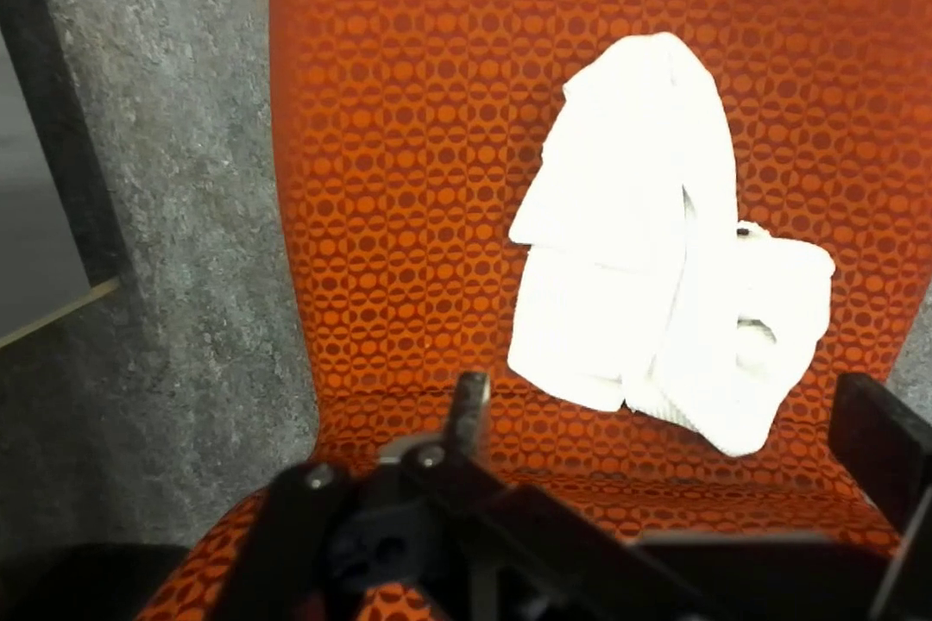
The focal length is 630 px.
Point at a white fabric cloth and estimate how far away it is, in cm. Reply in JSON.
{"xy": [672, 311], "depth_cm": 44.7}
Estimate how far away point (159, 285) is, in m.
1.122
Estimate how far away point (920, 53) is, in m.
0.412
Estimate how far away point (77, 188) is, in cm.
106.5
